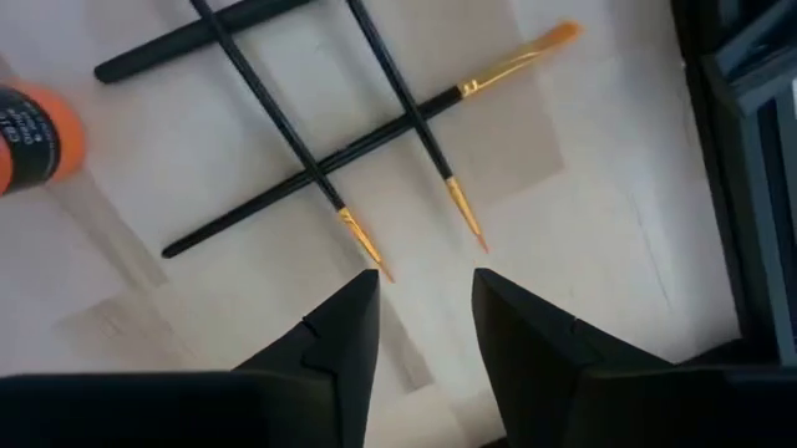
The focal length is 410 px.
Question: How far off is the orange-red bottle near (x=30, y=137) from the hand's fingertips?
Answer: 0.129 m

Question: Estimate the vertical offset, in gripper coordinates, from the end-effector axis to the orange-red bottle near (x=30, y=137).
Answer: up by 0.037 m

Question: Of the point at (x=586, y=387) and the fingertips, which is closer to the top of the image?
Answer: the fingertips

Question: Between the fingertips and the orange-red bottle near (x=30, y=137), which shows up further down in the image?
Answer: the fingertips

